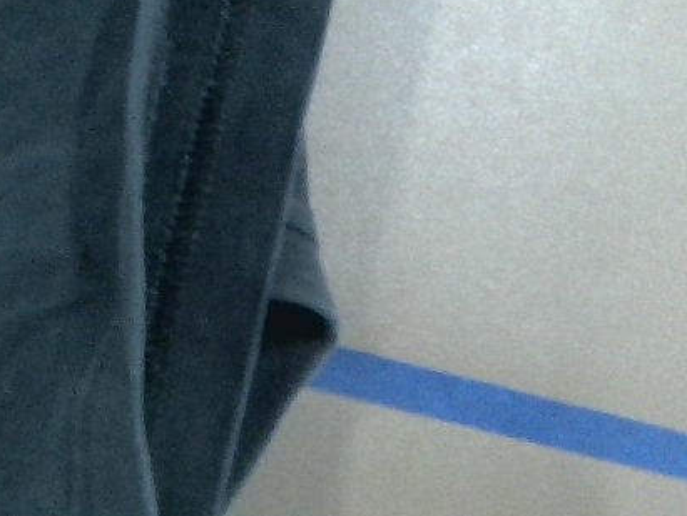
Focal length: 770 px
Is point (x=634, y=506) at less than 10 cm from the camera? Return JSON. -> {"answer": false}
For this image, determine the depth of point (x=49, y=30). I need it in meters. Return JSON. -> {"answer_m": 0.147}
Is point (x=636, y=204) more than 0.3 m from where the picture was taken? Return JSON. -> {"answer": false}
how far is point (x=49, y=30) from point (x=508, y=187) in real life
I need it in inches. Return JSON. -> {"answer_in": 3.9}
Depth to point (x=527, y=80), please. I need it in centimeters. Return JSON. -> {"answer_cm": 17.4}
